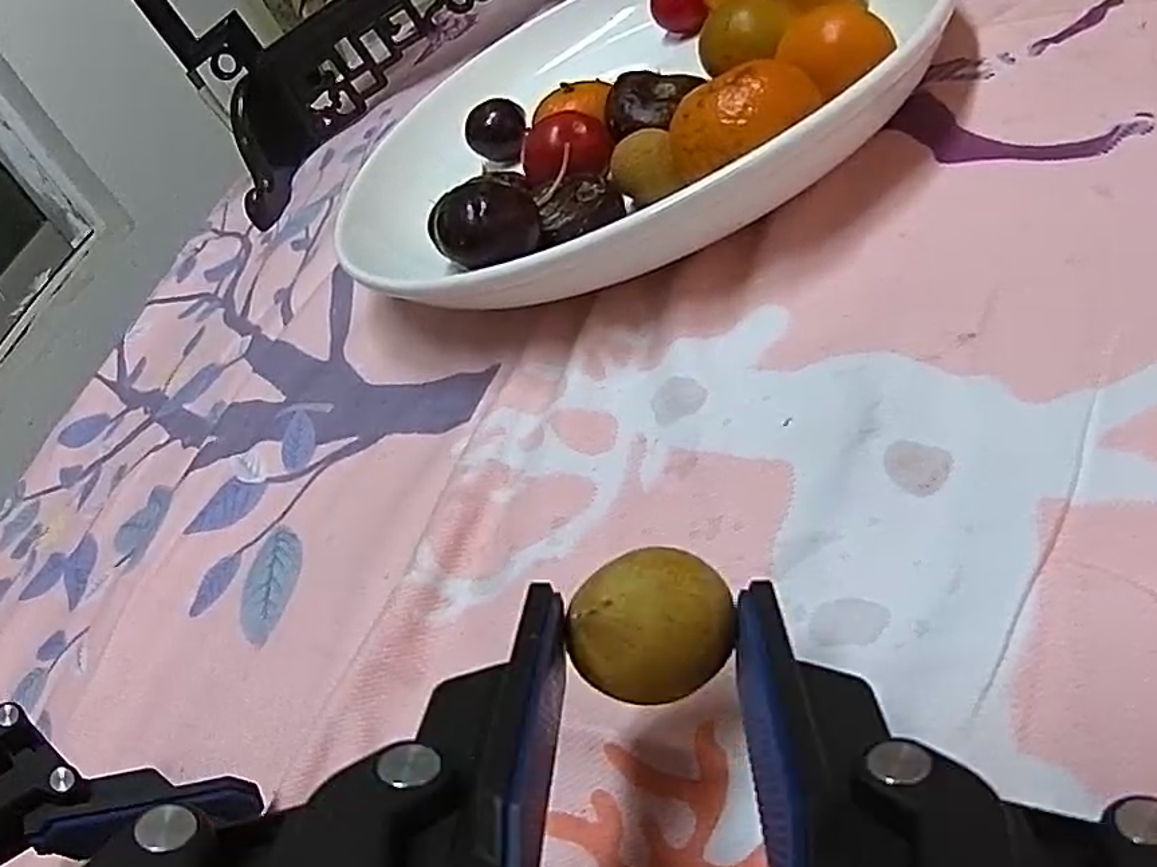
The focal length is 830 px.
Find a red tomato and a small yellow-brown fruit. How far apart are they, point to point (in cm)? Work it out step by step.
Red tomato: pixel (567, 140), depth ≈ 26.1 cm
Small yellow-brown fruit: pixel (649, 629), depth ≈ 11.6 cm
Gap across the image ≈ 12.2 cm
Depth gap = 26.1 − 11.6 = 14.5 cm
Total distance = √(gap across the image² + depth gap²) = √(12.2² + 14.5²) = 18.9 cm
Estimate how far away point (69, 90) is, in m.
1.068
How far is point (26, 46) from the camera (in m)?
0.984
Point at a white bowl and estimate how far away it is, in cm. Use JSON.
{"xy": [603, 30], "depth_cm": 38.6}
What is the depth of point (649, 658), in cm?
11.5
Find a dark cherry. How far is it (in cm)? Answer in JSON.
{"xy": [484, 224], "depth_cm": 22.0}
